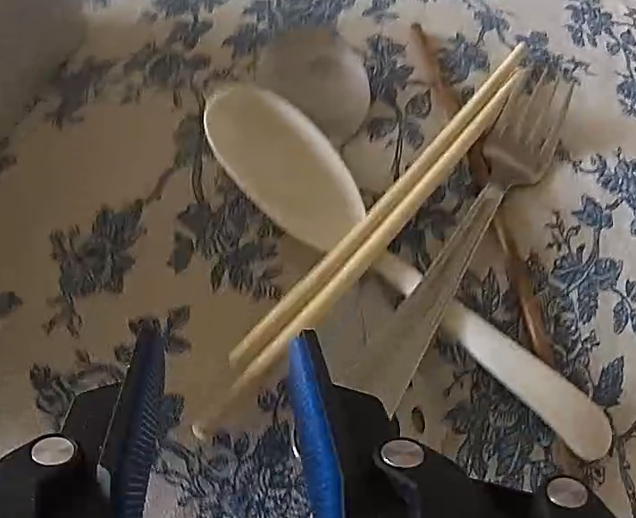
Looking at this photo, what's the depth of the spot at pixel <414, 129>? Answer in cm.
That's 20.0 centimeters.

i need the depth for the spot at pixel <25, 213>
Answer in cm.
That's 16.7 centimeters.

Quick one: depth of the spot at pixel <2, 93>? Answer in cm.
Roughly 17.4 centimeters from the viewpoint.

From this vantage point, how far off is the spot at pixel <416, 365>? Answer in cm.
It's 14.6 centimeters away.

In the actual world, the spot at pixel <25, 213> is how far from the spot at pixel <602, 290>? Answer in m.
About 0.197 meters, straight-line.

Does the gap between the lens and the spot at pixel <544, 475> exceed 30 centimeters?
No

